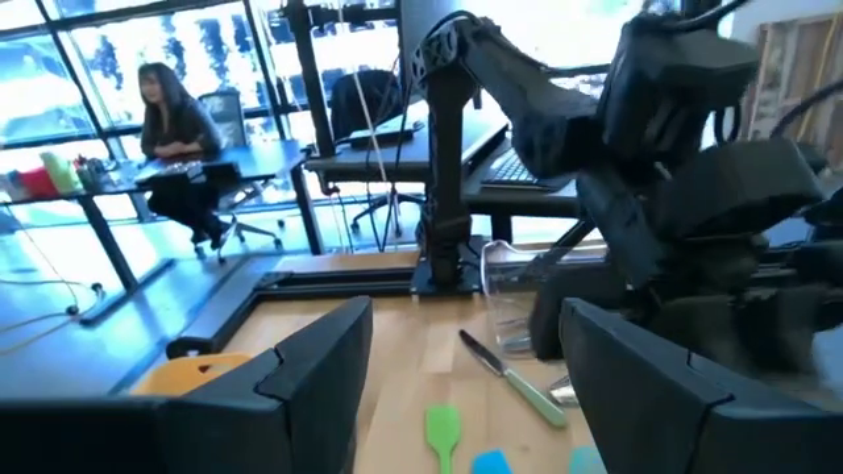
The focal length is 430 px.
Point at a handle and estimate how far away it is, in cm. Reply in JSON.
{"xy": [551, 412], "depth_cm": 49.6}
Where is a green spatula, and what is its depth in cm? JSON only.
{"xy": [443, 415], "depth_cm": 51.8}
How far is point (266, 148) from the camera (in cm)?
246.3
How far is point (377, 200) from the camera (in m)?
3.340
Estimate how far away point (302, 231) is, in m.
3.208
